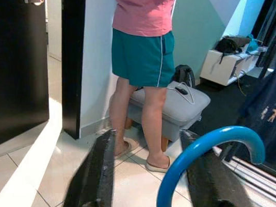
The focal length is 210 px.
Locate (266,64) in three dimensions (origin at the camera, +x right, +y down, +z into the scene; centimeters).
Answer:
(52.9, -16.1, 88.5)

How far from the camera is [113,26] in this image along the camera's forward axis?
960 mm

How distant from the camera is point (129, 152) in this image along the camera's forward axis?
1.287 m

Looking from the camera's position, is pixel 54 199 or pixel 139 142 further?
pixel 139 142

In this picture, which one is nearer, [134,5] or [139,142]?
[134,5]

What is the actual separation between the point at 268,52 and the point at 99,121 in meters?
0.996

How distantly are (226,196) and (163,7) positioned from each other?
89.6cm

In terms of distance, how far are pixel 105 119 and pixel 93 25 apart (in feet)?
2.062

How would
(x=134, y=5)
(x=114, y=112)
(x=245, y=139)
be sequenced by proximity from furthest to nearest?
1. (x=114, y=112)
2. (x=134, y=5)
3. (x=245, y=139)

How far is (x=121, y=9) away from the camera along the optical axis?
885mm

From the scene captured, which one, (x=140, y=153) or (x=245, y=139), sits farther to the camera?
(x=140, y=153)

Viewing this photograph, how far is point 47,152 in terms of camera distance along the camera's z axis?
1.167m

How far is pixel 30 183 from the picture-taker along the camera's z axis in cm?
98.6

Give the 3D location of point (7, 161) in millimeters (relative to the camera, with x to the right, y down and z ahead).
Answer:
(-689, 306, 1073)

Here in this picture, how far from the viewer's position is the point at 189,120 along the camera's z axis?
4.033 ft

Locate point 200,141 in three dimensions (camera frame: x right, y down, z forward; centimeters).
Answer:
(2.5, 1.5, 8.4)

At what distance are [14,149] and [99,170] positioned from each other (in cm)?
129.1

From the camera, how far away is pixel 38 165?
1083mm

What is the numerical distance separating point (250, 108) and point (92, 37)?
83.3 centimetres

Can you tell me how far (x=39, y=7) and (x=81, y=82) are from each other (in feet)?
1.421

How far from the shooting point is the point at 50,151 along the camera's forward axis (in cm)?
118.1

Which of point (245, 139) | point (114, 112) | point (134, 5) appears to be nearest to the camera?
point (245, 139)

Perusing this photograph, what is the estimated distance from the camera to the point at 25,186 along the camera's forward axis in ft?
3.180
